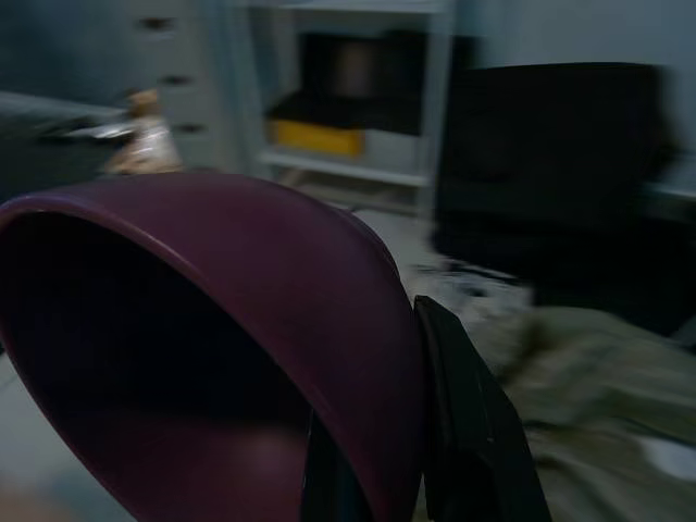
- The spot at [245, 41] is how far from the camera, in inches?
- 45.8 inches
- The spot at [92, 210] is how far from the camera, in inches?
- 2.6 inches
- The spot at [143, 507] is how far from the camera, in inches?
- 4.5 inches
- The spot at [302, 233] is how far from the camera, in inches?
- 2.9 inches
